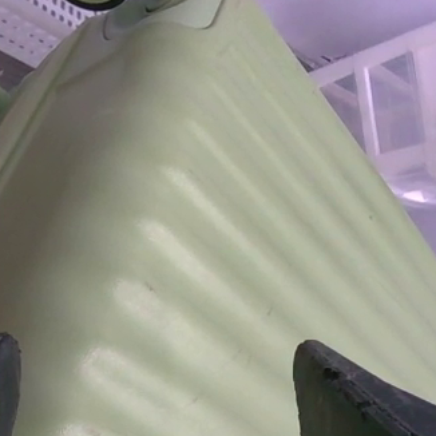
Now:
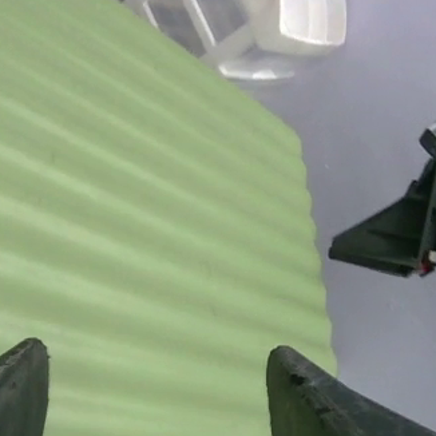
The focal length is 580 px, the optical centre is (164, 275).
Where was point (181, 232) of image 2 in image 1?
hidden
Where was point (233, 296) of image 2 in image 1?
out of view
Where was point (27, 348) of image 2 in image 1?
on the gripper
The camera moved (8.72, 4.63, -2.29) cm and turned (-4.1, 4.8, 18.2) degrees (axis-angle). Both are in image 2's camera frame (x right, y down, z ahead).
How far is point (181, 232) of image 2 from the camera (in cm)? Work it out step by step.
Same point in image 1: hidden, so can't triangulate
Depth by eye ~ 37.1 cm
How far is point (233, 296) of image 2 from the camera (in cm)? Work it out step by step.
Same point in image 1: out of view, so can't triangulate
Depth by eye ~ 38.7 cm
